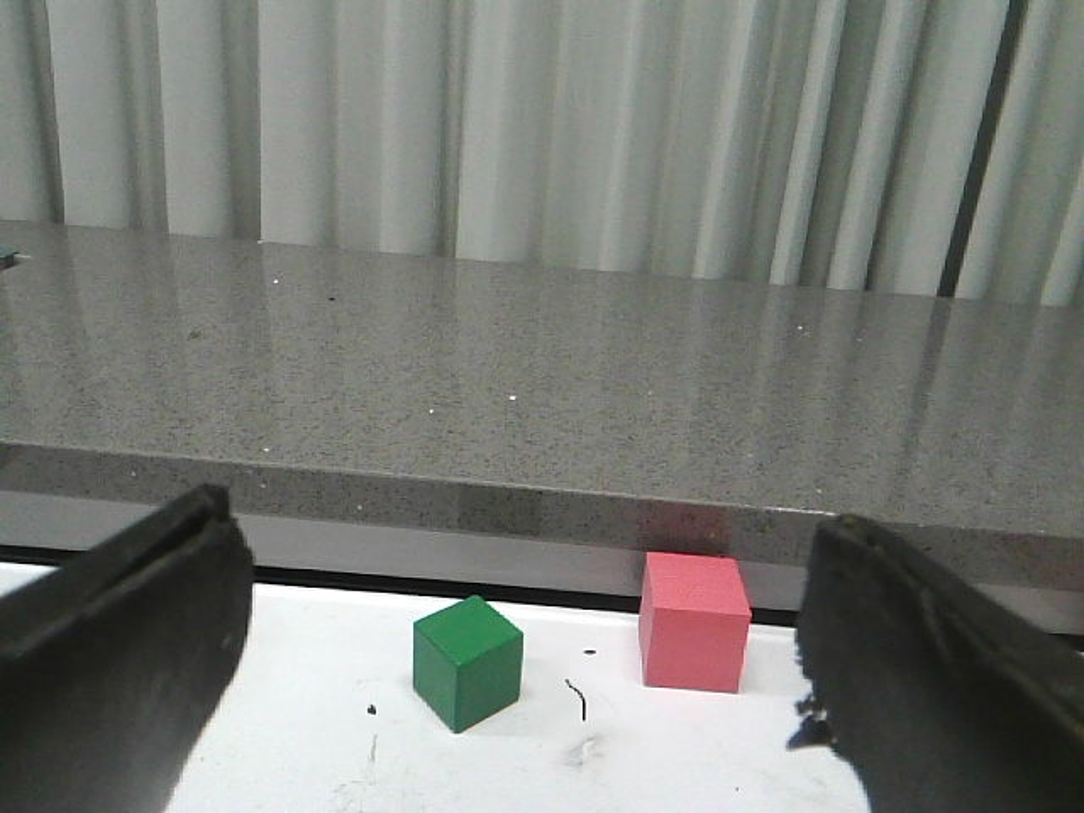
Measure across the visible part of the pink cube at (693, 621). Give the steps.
True span ≈ 8.1 cm
Edge pixels: (688, 687), (699, 557)
Span in pixels = sqrt((699 - 688)^2 + (687 - 557)^2) = 130 px
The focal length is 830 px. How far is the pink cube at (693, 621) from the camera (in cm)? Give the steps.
Distance = focal length * true span / span in pixels = 830 * 8.1 / 130 = 51.7 cm
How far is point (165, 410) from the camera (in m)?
0.641
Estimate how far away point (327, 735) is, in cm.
47.5
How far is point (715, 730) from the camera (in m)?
0.499
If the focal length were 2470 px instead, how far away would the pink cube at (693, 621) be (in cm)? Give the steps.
Distance = focal length * true span / span in pixels = 2470 * 8.1 / 130 = 153.9 cm
